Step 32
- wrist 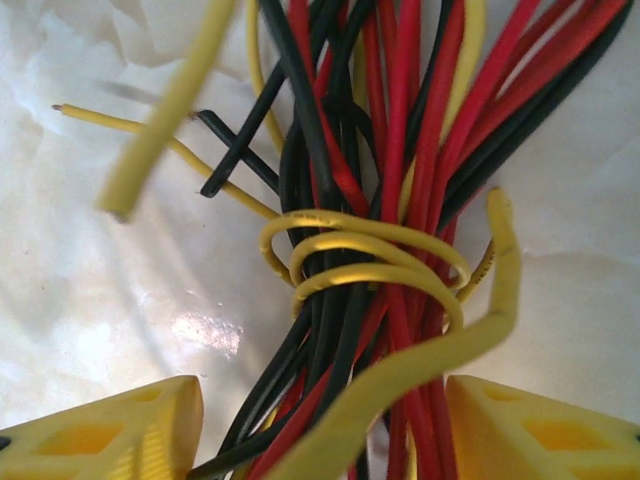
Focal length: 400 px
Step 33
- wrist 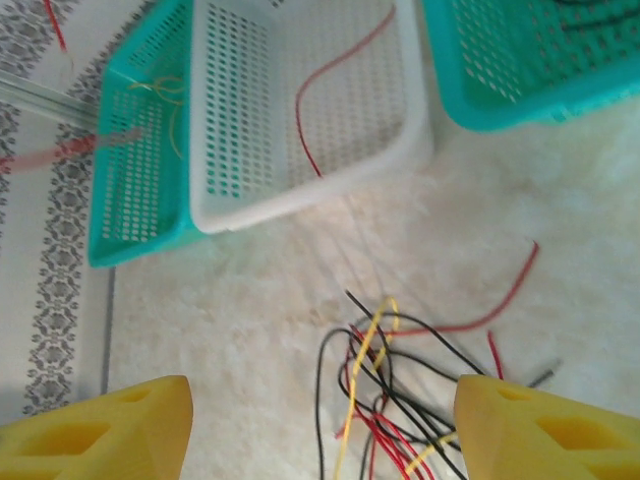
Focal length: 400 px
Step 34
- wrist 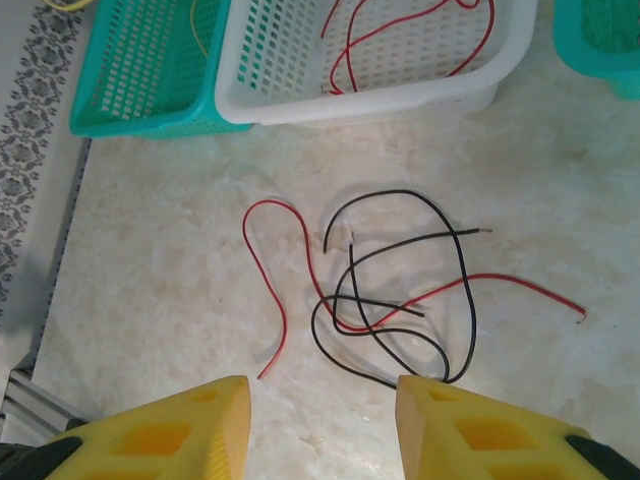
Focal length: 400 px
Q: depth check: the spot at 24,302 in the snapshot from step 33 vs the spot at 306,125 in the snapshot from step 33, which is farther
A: the spot at 24,302 in the snapshot from step 33
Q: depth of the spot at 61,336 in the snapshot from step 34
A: 621 mm
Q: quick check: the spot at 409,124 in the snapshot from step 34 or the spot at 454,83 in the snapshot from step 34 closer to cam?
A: the spot at 454,83 in the snapshot from step 34
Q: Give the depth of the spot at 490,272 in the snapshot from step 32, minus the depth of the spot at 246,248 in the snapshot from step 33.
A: -420 mm
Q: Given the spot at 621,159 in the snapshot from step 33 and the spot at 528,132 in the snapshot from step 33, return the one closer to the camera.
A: the spot at 621,159 in the snapshot from step 33
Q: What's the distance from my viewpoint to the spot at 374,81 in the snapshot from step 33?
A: 408 mm
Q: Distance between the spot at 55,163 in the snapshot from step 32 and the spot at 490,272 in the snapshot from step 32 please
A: 124 mm
